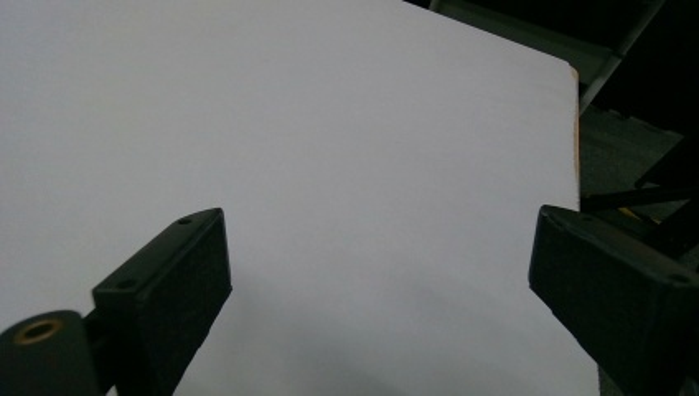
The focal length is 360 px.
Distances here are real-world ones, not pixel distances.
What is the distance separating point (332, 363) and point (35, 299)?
10.6 cm

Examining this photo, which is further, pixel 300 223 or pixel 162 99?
pixel 162 99

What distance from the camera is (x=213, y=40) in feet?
0.900

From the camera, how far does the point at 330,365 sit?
0.130 m

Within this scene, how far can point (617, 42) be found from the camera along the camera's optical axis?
138.3cm

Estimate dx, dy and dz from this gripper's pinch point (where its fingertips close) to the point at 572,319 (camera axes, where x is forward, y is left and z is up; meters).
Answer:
(-0.032, -0.042, -0.019)

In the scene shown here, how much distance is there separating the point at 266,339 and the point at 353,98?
18.2 cm

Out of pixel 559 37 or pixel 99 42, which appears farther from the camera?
pixel 559 37

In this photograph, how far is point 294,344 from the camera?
5.22 inches

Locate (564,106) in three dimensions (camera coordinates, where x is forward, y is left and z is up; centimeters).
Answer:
(33.0, -20.1, 8.6)

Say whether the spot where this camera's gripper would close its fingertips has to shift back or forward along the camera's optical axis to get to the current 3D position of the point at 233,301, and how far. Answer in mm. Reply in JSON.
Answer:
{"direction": "forward", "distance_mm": 26}

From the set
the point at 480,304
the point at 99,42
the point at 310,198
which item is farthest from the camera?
the point at 99,42

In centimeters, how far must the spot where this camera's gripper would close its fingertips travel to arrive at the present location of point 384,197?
8.5

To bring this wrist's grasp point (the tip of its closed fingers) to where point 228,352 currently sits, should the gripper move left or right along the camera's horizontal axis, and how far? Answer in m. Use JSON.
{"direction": "left", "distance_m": 0.051}

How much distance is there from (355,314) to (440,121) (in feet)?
0.558

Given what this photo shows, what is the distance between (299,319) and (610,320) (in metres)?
0.102

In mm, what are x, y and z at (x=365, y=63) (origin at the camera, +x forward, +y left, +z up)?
(301, -14, 114)

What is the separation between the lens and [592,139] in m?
1.650

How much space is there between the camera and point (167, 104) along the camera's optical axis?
0.211 m

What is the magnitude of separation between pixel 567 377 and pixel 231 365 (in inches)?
5.28

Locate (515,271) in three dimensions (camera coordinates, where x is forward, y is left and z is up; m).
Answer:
(0.180, -0.084, -0.037)

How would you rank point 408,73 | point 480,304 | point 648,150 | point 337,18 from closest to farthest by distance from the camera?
point 480,304, point 408,73, point 337,18, point 648,150

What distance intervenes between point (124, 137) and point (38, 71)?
7.9cm

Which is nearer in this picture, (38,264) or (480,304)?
(38,264)

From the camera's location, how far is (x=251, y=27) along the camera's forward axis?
0.304 metres

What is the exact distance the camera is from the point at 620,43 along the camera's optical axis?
1.370 m

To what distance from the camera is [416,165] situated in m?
0.222
